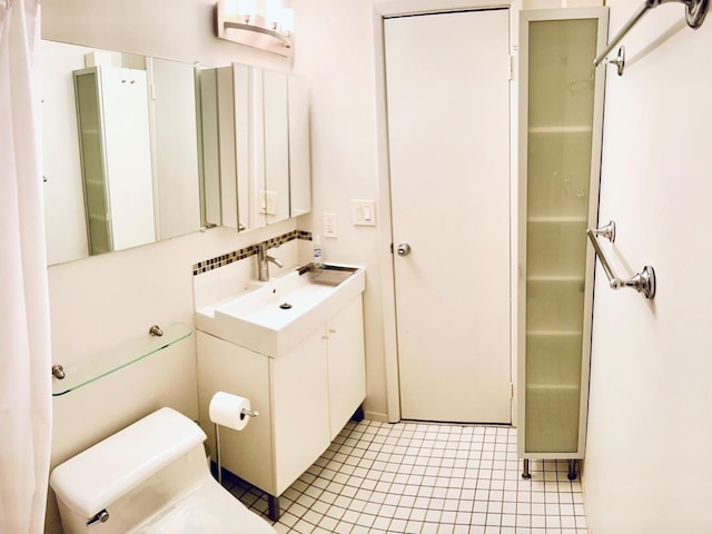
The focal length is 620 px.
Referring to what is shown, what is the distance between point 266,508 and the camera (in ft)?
8.16

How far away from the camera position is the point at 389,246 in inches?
117

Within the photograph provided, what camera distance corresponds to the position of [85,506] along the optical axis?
1740 mm

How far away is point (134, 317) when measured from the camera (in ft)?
7.09

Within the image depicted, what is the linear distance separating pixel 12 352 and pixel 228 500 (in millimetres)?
949

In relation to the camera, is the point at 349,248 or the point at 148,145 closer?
the point at 148,145

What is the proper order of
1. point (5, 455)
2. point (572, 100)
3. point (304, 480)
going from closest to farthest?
point (5, 455) → point (572, 100) → point (304, 480)

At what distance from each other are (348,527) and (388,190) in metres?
1.49

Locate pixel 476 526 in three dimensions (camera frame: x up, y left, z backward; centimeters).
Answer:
(-99, -46, -234)

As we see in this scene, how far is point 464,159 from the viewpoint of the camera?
2.81 metres

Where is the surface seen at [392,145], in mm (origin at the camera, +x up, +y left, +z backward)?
(572, -170, -2887)

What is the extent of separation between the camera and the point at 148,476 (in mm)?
1901

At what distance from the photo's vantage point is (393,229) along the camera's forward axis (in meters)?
2.97

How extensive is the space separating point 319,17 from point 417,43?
1.59ft

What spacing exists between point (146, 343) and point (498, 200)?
1.64m

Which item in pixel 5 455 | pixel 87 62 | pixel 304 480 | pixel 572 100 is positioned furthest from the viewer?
pixel 304 480

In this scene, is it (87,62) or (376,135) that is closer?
(87,62)

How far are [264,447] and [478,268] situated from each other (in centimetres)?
128

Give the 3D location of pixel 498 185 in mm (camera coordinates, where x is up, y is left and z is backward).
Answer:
(373, -651, -2803)

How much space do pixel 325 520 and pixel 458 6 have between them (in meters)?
2.21

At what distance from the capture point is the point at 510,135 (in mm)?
2738

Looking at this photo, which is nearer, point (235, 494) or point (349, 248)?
point (235, 494)

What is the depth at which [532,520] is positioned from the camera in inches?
93.0
